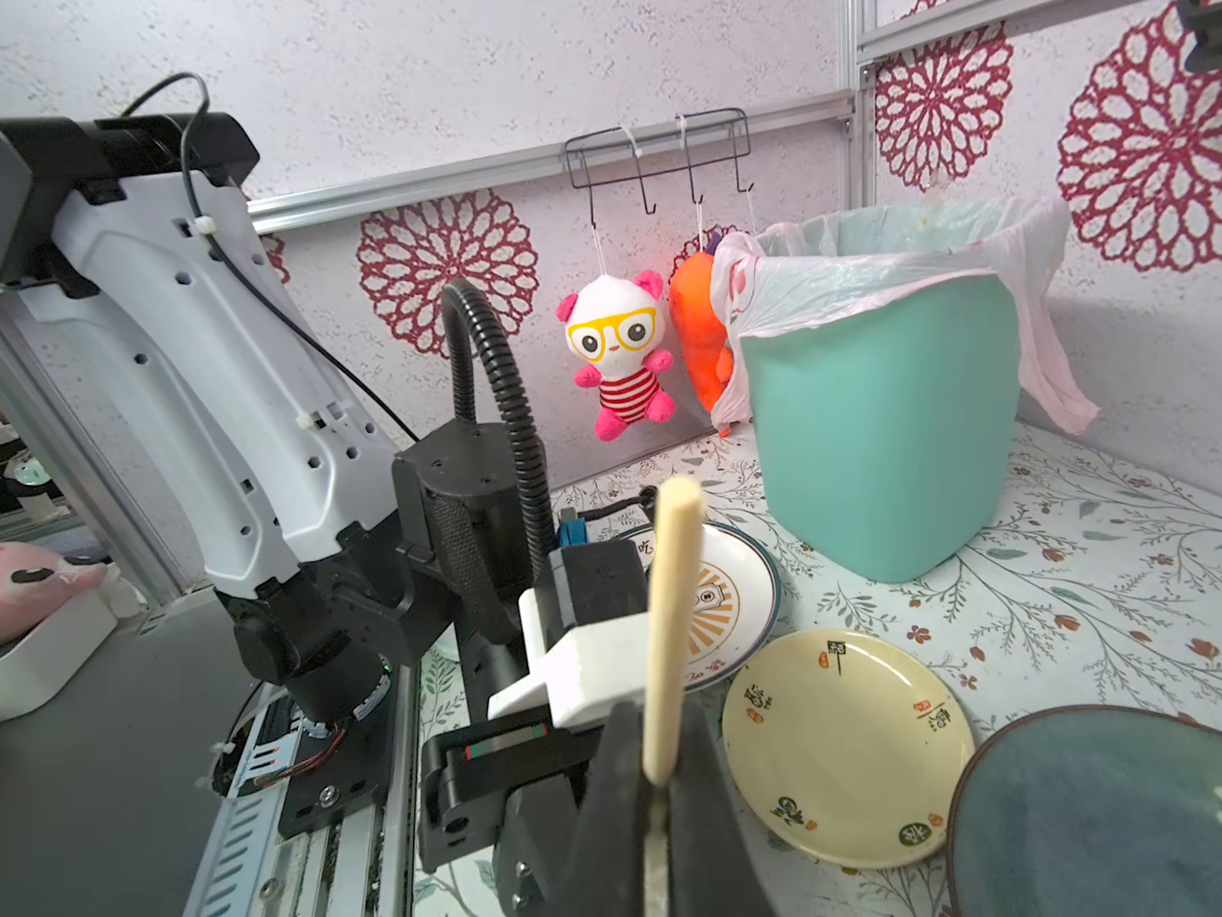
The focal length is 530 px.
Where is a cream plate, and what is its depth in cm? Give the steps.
Position in the image: (843, 726)
Endpoints: (808, 852), (879, 639)
Apparent size = sqrt((879 - 808)^2 + (852 - 639)^2) = 225 px
Physical size ≈ 14.6 cm
Distance from the camera = focal length * physical size / apparent size = 530 * 14.6 / 225 = 34.4 cm
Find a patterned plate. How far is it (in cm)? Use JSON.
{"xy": [734, 595], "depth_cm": 47.1}
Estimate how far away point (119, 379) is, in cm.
30.3
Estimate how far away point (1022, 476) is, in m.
0.548
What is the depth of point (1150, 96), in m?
0.474
